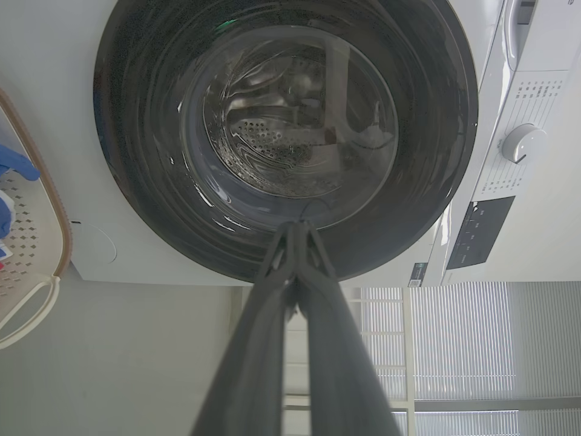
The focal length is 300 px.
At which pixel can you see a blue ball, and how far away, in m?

This image doesn't seem to have a blue ball in it.

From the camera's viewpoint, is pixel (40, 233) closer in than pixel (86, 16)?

no

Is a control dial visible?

yes

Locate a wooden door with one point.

This photo doesn't show any wooden door.

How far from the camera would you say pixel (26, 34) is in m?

It's about 0.370 metres away.

